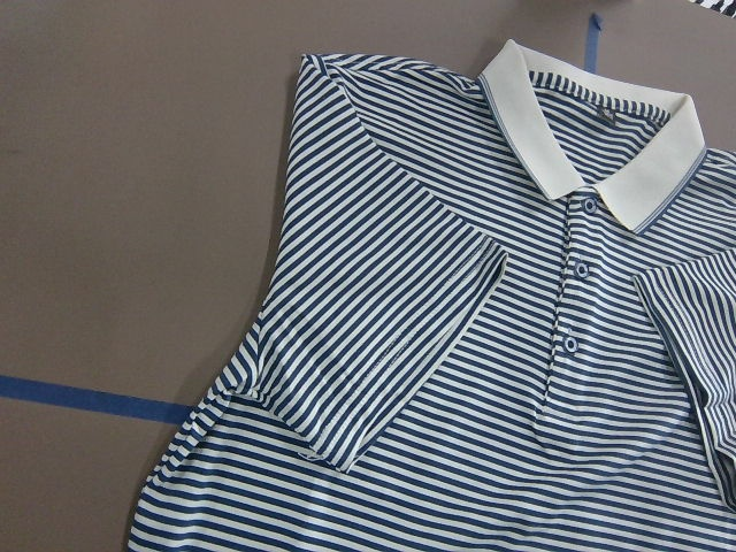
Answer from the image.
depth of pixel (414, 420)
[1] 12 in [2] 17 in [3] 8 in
[1] 12 in
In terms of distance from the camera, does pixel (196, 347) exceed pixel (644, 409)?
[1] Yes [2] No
[2] No
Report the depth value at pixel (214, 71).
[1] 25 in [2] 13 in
[2] 13 in
